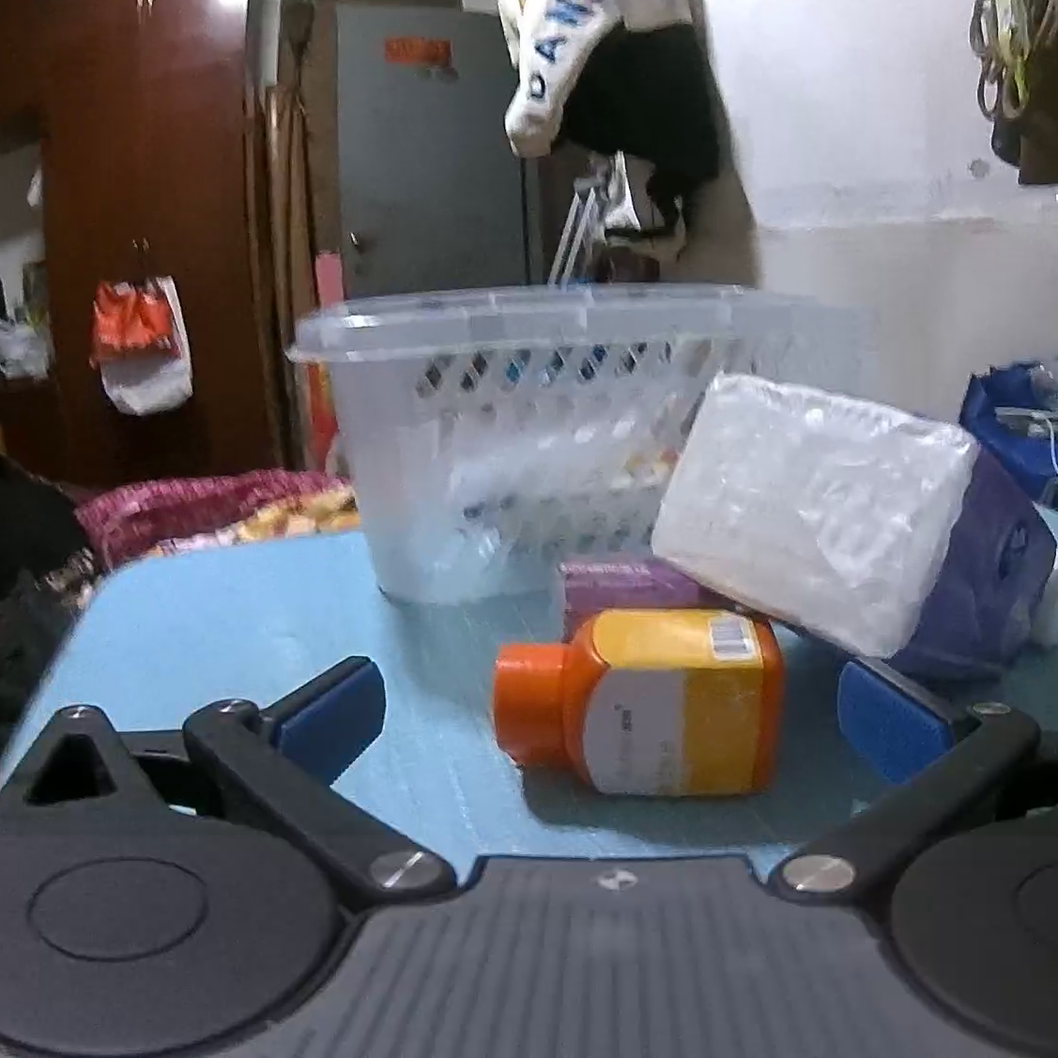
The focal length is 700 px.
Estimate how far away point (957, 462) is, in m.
0.164
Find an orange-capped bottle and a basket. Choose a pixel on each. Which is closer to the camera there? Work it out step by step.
Orange-capped bottle: at (654, 699), depth ≈ 18.5 cm
Basket: at (513, 428), depth ≈ 29.0 cm
Depths: 18.5 < 29.0
Closer to the camera: orange-capped bottle
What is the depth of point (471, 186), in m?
2.537
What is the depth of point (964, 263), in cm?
88.1
